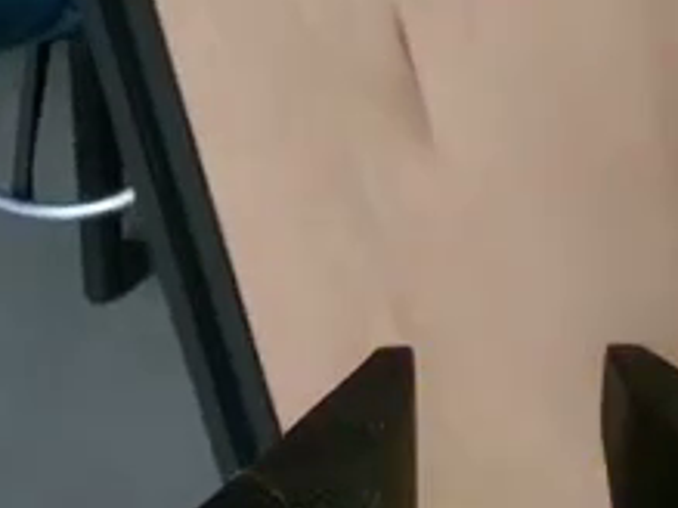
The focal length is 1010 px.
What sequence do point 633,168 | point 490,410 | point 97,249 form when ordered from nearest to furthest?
point 633,168 → point 490,410 → point 97,249

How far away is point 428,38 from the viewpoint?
0.696 feet

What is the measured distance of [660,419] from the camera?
8.4cm

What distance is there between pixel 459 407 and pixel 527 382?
0.017m

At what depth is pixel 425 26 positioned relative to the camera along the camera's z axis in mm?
212

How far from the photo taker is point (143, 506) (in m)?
1.325

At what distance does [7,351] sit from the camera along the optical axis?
134.9cm

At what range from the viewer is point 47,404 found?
1345 mm

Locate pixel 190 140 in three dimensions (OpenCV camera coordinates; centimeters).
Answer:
(-3.4, -2.7, 24.0)

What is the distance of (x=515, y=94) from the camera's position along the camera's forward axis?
20.7 centimetres

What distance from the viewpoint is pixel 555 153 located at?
207 millimetres

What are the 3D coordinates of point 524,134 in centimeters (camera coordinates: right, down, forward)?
(4.0, -2.5, 20.9)

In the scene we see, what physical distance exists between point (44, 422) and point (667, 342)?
1.249 m

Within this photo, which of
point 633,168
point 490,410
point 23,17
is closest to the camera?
point 633,168

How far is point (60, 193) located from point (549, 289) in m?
1.092

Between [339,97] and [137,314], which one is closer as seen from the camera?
[339,97]

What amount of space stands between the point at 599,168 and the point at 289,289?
7.8 cm

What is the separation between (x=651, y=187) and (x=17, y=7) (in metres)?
0.376

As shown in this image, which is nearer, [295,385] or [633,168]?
[633,168]

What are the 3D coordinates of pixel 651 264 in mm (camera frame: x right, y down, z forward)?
(66, 2, 205)

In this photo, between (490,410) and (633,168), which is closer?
(633,168)

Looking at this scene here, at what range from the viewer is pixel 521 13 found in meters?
0.203
